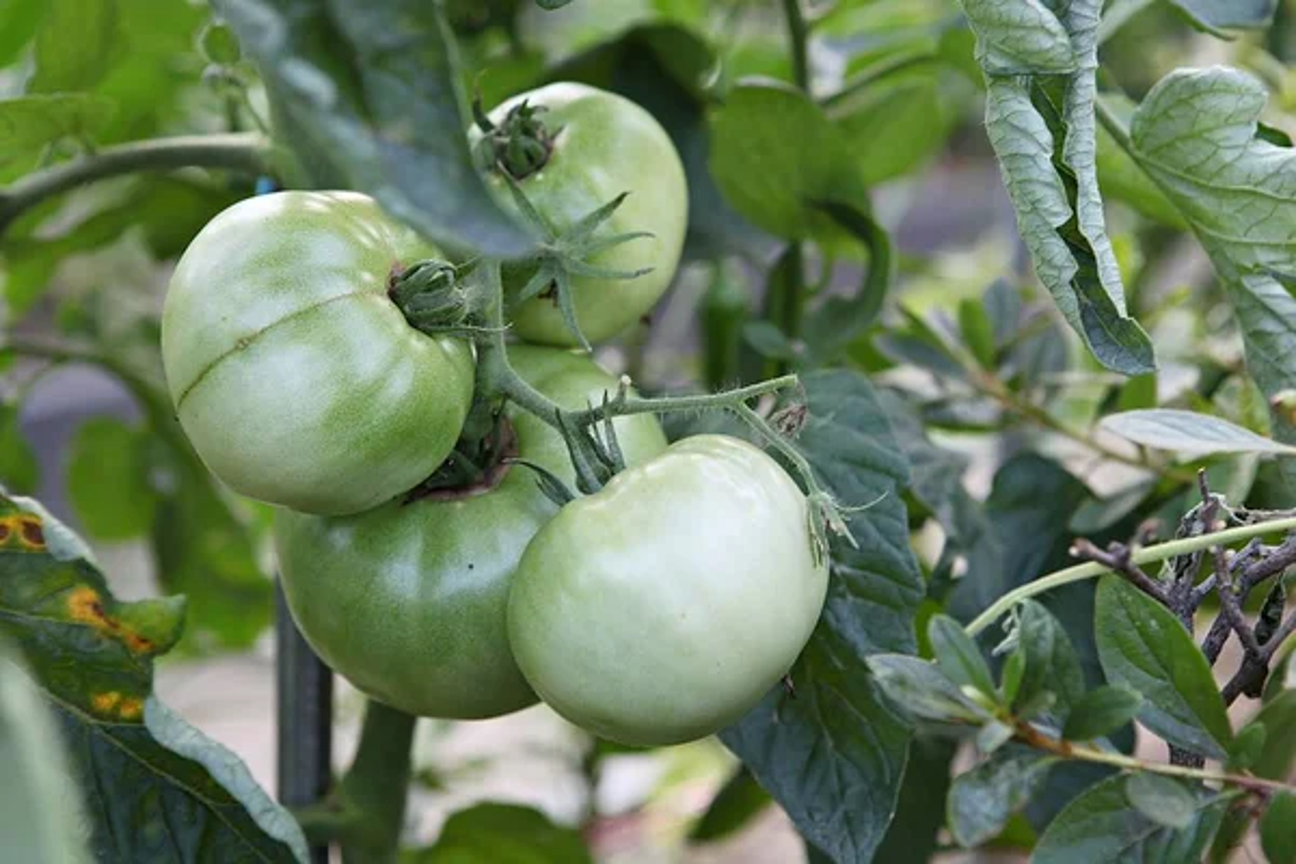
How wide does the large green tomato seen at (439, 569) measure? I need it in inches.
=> 3.7
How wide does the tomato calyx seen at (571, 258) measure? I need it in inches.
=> 1.5
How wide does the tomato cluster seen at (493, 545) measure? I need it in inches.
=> 6.2
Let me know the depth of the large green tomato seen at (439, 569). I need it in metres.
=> 0.526
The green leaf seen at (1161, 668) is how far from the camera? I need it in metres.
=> 0.488
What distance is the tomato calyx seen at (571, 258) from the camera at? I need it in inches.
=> 20.8
